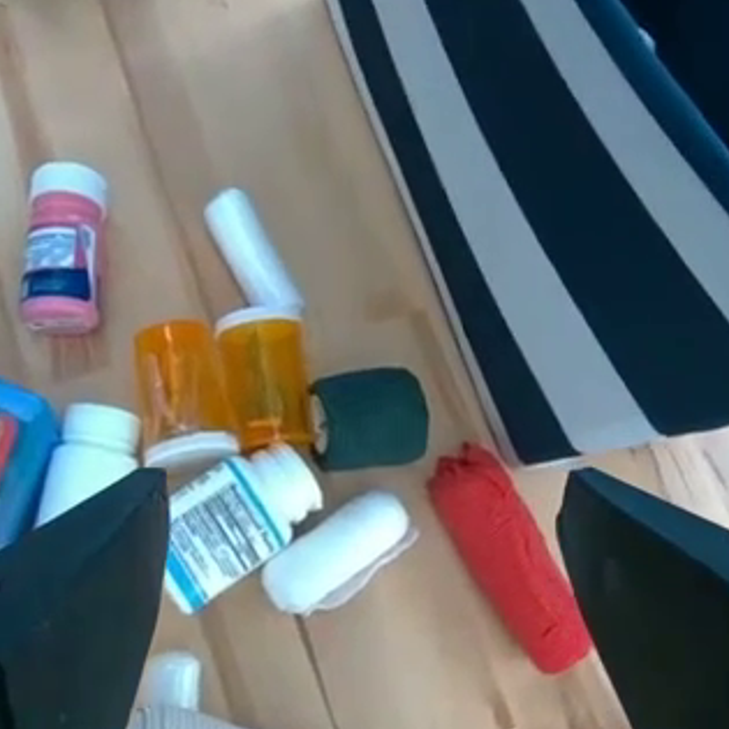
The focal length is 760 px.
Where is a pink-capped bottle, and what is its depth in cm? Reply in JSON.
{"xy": [63, 255], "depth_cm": 36.6}
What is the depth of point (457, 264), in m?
0.400
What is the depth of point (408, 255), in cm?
45.0
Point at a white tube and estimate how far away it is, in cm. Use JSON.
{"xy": [248, 246], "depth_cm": 40.6}
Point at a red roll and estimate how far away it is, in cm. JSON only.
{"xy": [512, 556], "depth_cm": 37.6}
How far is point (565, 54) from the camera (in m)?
0.232
